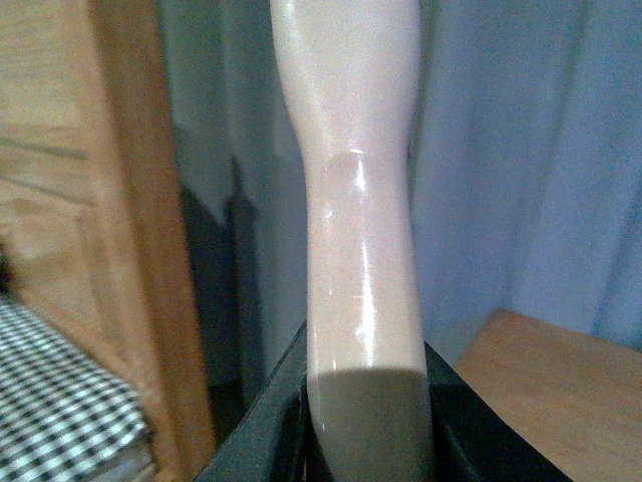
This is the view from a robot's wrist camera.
For this image, is the camera closer to the cream brush handle at [356, 201] or not, when compared with point [276, 38]? Yes or no?

Yes.

the depth at point [408, 264]? Tell me briefly.

80 mm.

What's the depth of point [320, 438] in this frame? Tell me briefly.

The camera is 70 mm from point [320, 438].

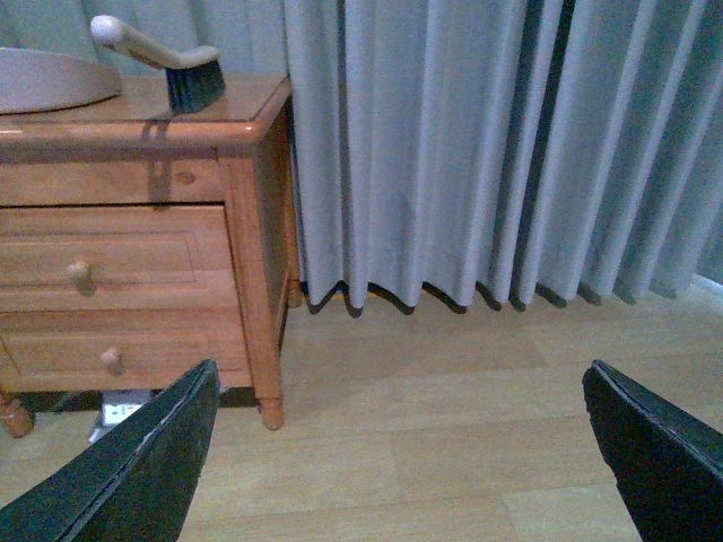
For this image, is the camera closer to the brush at [171, 62] or not, when compared with point [467, 204]? Yes or no?

Yes.

the depth at point [6, 384]? Tell me briefly.

664 mm.

What's the depth of point [416, 110] in this frame? Tell me briefly.

The camera is 790 mm from point [416, 110].

